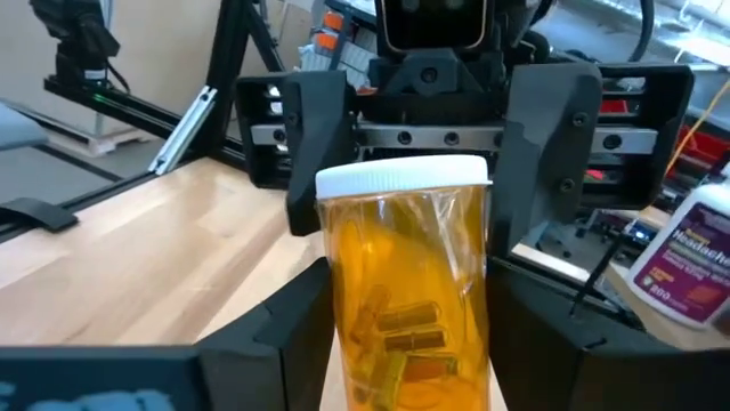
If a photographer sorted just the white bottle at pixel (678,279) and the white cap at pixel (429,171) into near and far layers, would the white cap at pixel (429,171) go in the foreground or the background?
The foreground
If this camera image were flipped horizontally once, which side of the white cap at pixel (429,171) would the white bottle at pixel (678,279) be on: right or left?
Left
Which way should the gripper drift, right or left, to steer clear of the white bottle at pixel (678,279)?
Left
